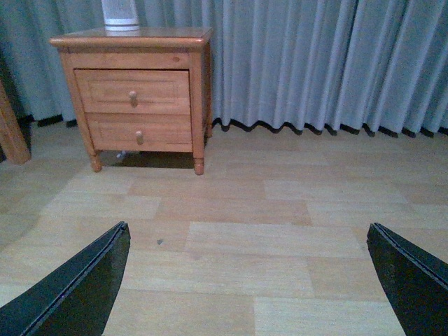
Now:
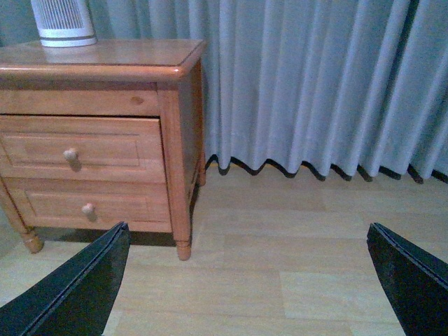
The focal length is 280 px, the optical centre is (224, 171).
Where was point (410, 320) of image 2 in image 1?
on the gripper
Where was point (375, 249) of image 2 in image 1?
on the gripper
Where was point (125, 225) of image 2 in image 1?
on the gripper
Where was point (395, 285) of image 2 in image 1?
on the gripper
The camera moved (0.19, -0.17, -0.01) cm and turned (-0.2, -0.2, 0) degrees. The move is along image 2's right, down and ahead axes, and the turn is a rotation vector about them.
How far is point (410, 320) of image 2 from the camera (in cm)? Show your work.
Same point in image 1: it moves with the camera, so can't triangulate
Depth ≈ 8.2 cm
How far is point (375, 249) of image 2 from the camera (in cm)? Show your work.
Same point in image 1: it moves with the camera, so can't triangulate
Depth ≈ 9.7 cm
